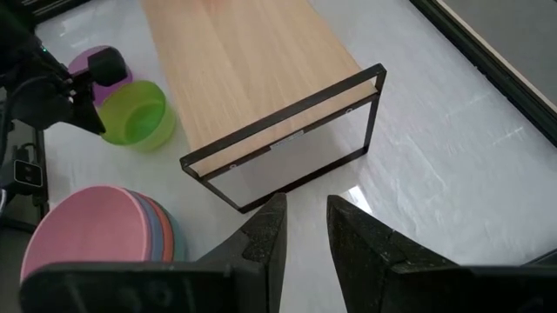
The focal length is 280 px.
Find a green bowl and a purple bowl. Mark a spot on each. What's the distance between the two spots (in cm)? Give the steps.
Green bowl: pixel (136, 114), depth ≈ 51.2 cm
Purple bowl: pixel (80, 59), depth ≈ 52.8 cm
Offset in the image plane ≈ 15.9 cm
Depth offset = 52.8 − 51.2 = 1.6 cm
Straight-line distance = √(offset in the image plane² + depth offset²) = √(15.9² + 1.6²) = 16.0 cm
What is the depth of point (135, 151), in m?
0.490
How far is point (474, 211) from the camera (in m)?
0.357
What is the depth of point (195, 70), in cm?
32.4
